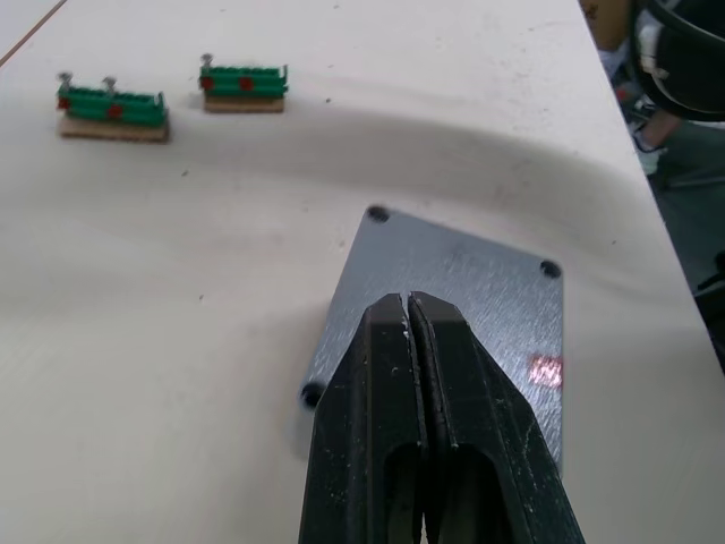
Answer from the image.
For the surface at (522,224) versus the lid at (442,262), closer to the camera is the lid at (442,262).
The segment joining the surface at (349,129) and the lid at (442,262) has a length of 13.4 centimeters.
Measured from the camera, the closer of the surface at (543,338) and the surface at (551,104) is the surface at (543,338).
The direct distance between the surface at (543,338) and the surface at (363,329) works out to 8.1 centimeters.
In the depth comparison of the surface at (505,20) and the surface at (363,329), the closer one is the surface at (363,329).
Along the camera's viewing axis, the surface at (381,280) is 13.4 centimeters out.
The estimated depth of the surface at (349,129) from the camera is 25.0 centimeters.
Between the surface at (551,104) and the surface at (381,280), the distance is 24.7 centimeters.
